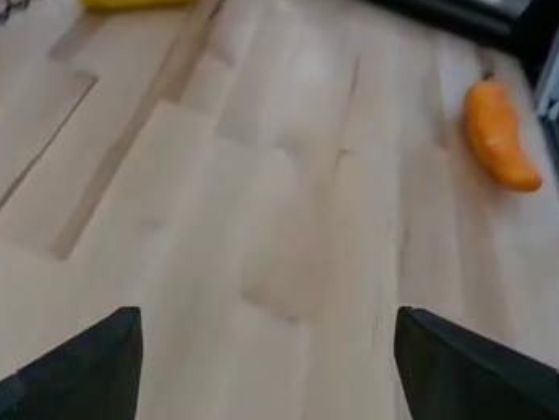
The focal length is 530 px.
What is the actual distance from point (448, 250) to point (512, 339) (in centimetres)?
6.6

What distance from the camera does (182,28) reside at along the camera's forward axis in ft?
1.430

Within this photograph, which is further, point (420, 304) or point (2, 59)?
point (2, 59)

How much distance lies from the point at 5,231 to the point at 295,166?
18.9 centimetres

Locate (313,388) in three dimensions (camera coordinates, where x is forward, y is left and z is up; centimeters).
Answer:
(25.2, -1.6, -8.6)

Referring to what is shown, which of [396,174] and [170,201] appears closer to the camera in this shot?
[170,201]

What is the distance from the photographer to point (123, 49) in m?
0.391

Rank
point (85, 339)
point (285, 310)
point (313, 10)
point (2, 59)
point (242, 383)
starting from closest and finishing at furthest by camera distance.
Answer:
1. point (85, 339)
2. point (242, 383)
3. point (285, 310)
4. point (2, 59)
5. point (313, 10)

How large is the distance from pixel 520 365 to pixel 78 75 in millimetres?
344

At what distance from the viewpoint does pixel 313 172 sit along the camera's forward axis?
14.26 inches

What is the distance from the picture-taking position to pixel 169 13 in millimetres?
445

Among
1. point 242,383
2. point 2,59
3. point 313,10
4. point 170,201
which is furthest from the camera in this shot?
point 313,10

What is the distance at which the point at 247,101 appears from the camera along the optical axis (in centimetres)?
39.4

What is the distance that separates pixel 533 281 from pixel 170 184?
243mm

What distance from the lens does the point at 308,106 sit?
0.416 meters

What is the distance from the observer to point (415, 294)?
1.039ft

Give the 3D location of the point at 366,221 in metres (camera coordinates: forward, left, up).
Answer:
(0.347, -0.055, -0.008)

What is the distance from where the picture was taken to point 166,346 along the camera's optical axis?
0.241 m

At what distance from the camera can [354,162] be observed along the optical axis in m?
0.385

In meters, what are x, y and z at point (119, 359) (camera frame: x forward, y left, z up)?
(0.084, 0.027, -0.025)

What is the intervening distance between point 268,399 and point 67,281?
0.368 feet

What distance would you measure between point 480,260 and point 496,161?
3.53 inches

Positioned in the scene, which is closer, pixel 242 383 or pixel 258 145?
pixel 242 383
